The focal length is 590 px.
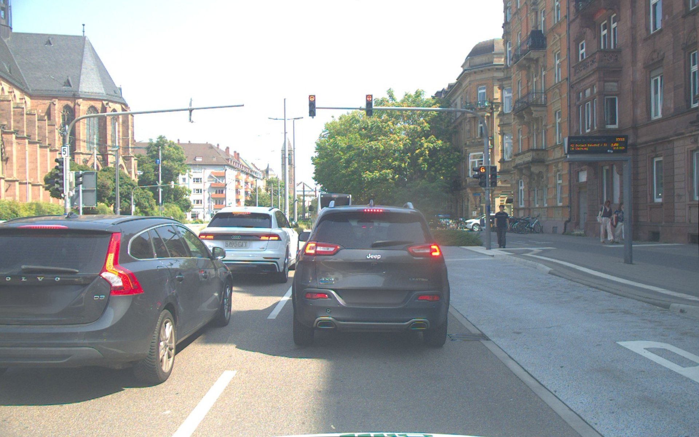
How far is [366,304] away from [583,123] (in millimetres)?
27052

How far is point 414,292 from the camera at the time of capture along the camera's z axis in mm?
6313

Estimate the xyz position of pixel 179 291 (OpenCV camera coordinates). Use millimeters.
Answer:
(-1534, 637, 5122)

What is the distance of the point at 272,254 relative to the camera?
493 inches

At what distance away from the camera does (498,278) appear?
13.5 meters

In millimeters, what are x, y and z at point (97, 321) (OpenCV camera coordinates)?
(-2029, 799, 4633)

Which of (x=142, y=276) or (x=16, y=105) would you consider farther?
(x=16, y=105)

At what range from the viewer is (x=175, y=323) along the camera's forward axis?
4833mm

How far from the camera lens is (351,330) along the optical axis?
6512 mm

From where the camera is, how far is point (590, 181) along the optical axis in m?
31.9

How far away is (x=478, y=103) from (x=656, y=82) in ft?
120

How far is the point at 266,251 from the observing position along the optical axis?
12.5 meters

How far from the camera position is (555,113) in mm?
37716

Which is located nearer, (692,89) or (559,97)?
(692,89)

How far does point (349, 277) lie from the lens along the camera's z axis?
20.6 ft

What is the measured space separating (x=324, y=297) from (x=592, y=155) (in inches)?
470

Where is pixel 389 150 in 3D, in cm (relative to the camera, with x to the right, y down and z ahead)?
(381, -689, 6595)

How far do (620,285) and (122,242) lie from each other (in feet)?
31.0

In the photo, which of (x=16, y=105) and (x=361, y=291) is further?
(x=16, y=105)

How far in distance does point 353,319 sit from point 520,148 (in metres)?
41.8

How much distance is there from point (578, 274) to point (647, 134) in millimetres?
16132

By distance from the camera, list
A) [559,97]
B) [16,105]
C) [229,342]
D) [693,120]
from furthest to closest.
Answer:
[16,105]
[559,97]
[693,120]
[229,342]

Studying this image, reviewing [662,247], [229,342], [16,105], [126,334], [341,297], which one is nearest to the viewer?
[126,334]
